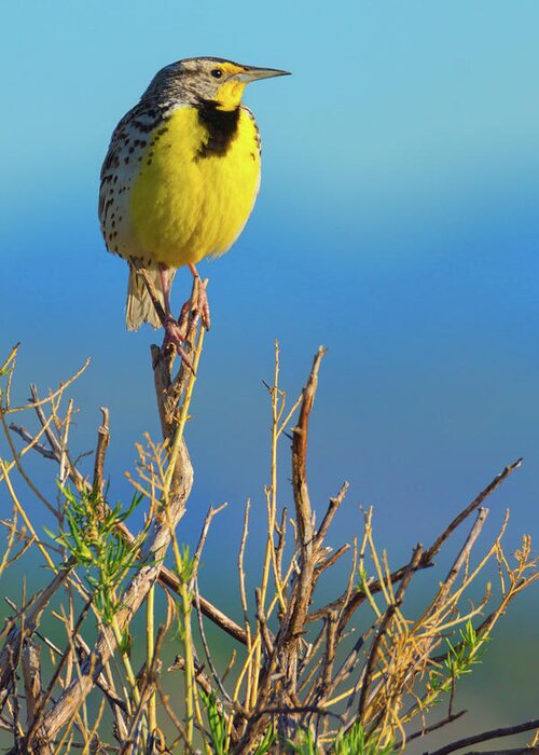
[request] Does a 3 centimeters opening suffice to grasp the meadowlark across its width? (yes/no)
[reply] no
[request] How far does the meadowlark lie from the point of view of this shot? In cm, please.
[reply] Its depth is about 74.3 centimeters.
